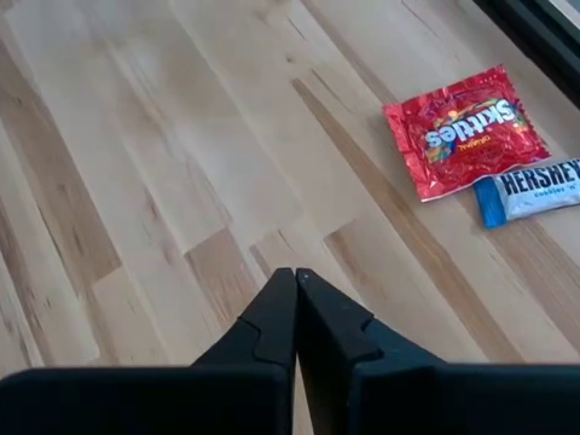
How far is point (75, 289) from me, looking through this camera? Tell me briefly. 284 millimeters from the camera.
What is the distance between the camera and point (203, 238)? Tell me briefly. Estimated at 280 millimeters.
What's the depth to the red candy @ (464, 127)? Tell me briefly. About 263 millimeters.
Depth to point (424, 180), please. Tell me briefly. 262 millimeters, roughly.
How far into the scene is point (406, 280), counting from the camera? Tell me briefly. Looks like 258 millimeters.
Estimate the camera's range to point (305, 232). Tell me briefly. The camera is 272 millimeters from point (305, 232).
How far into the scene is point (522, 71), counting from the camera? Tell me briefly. About 275 millimeters.
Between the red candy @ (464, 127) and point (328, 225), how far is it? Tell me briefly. Roughly 109 millimeters in a straight line.
